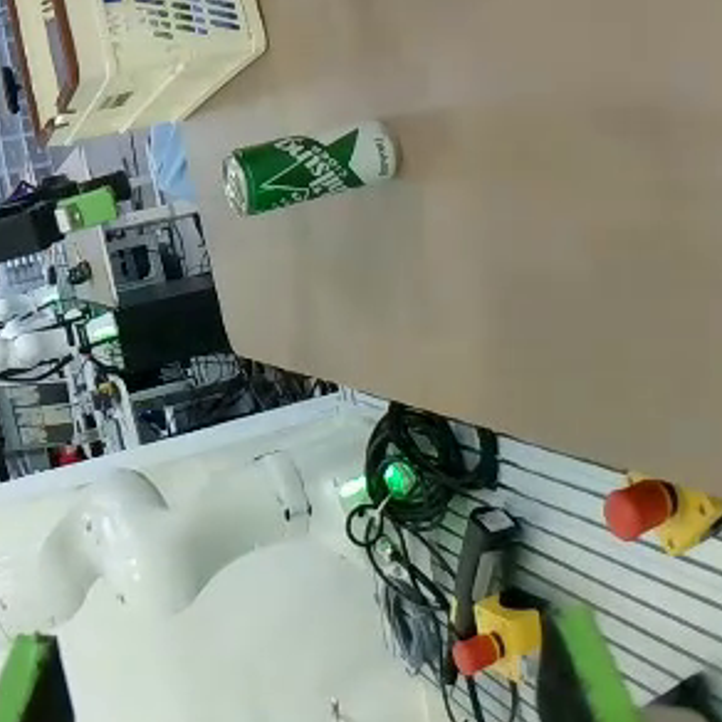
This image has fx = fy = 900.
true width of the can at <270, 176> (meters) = 0.045
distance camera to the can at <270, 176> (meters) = 0.645
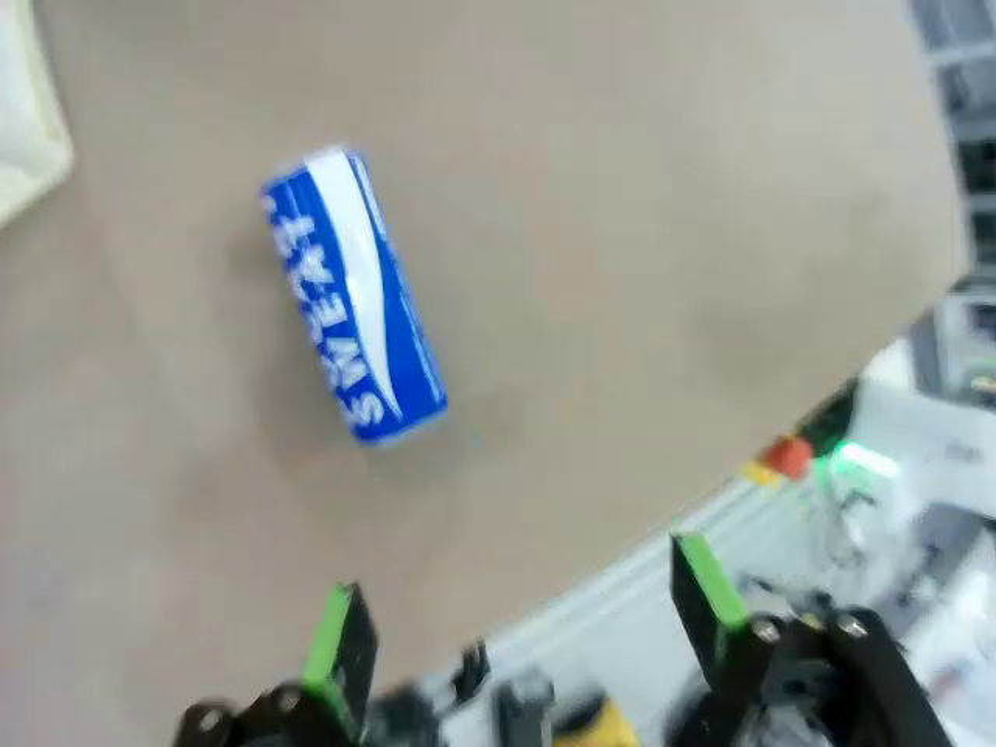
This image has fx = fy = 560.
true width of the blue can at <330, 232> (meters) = 0.049
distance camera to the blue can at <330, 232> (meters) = 0.232
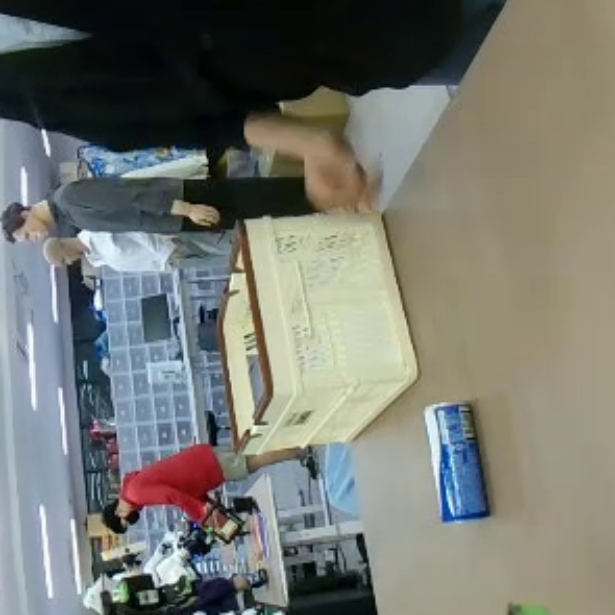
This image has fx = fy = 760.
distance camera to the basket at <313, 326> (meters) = 0.939
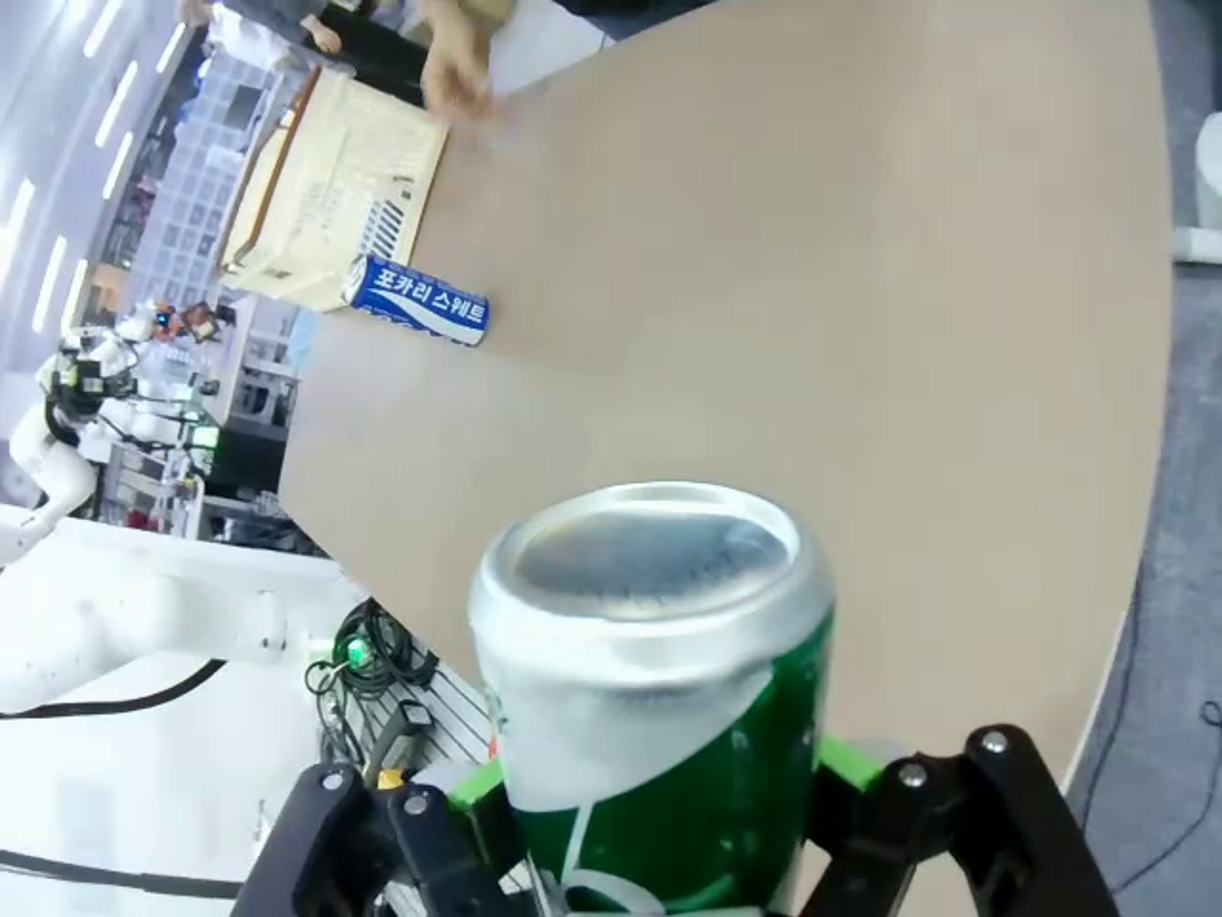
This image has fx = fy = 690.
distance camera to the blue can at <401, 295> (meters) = 0.545
